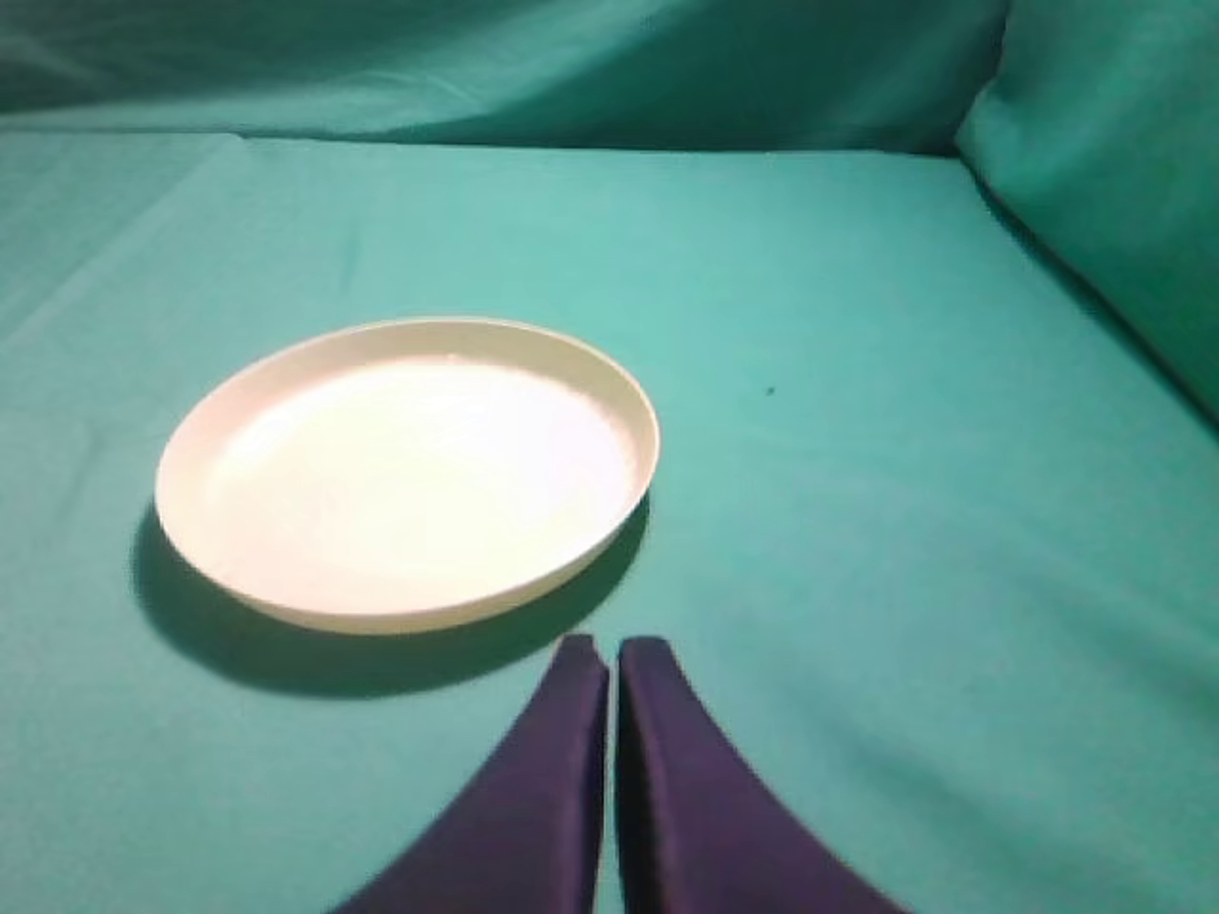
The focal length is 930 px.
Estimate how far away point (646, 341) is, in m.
0.463
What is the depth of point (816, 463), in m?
0.383
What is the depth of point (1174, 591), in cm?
32.3
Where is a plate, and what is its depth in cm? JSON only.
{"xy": [404, 467], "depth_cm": 37.6}
